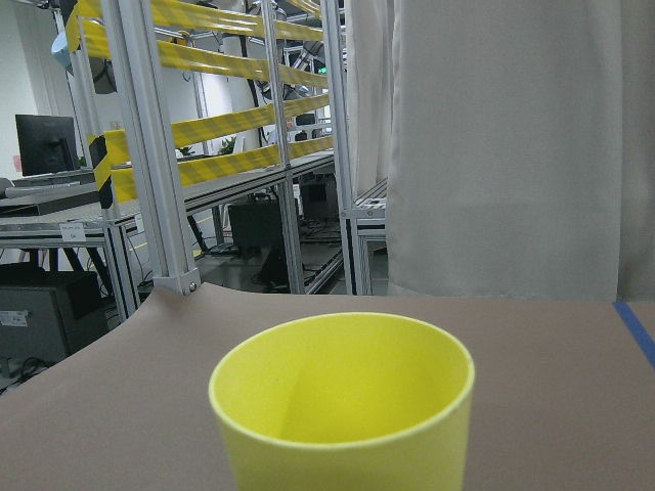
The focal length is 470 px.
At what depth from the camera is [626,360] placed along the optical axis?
11.37 inches

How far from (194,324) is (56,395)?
11.3 centimetres

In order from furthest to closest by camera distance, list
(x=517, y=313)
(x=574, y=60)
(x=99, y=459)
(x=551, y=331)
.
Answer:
(x=574, y=60)
(x=517, y=313)
(x=551, y=331)
(x=99, y=459)

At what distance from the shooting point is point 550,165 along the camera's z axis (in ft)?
2.786

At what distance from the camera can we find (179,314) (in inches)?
16.50

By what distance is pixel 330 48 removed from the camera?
0.916m

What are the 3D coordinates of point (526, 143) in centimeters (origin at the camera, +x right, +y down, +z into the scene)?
(36.1, -18.8, 86.1)

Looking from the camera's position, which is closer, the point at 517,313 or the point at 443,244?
the point at 517,313

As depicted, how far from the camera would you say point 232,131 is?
1822 millimetres

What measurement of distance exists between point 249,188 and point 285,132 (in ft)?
1.463

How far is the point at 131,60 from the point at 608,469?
43.7 cm

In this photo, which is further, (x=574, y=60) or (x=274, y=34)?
(x=274, y=34)

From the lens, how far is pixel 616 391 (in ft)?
0.856

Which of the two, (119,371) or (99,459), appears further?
(119,371)

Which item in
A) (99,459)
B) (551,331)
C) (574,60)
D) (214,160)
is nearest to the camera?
(99,459)

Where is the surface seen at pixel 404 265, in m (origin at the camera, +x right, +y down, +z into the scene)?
(0.160, 0.037, 0.987)

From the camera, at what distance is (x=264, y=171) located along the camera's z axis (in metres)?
2.019

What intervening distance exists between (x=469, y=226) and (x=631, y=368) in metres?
0.676

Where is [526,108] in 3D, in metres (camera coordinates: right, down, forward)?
(0.354, -0.247, 0.844)

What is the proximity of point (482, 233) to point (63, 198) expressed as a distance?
4.205ft

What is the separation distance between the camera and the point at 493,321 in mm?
360

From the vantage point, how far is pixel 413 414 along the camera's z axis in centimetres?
16.8

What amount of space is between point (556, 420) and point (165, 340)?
0.927ft
